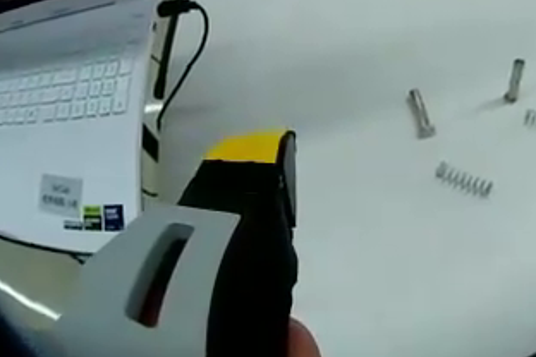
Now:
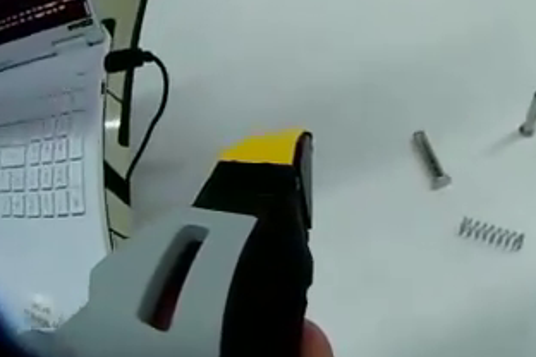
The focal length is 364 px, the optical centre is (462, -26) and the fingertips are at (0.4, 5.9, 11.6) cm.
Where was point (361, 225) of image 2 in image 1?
[353, 164]
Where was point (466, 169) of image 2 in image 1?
[451, 124]
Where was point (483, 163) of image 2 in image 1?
[467, 122]
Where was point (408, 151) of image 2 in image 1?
[402, 106]
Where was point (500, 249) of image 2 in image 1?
[471, 195]
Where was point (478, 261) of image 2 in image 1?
[449, 204]
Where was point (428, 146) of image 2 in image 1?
[421, 103]
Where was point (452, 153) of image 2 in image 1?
[440, 110]
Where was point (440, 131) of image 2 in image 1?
[433, 92]
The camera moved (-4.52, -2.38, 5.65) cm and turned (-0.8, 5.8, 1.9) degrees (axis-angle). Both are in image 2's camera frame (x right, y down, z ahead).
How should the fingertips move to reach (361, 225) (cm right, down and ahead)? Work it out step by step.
Match in image 1: (353, 164)
Lens distortion: too large to triangulate
Estimated depth ≈ 23.5 cm
Right of the camera ≈ -8.1 cm
Down from the camera ≈ 20.3 cm
Offset = (right, down, depth) - fingertips = (-8.1, 20.3, 23.5) - (0.4, 5.9, 11.6) = (-8.5, 14.4, 11.9) cm
Is that point where the fingertips would close? no
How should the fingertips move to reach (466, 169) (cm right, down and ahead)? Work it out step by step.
Match in image 1: (451, 124)
Lens distortion: too large to triangulate
Estimated depth ≈ 29.4 cm
Right of the camera ≈ 0.4 cm
Down from the camera ≈ 17.5 cm
Offset = (right, down, depth) - fingertips = (0.4, 17.5, 29.4) - (0.4, 5.9, 11.6) = (0.0, 11.6, 17.8) cm
Is that point where the fingertips would close? no
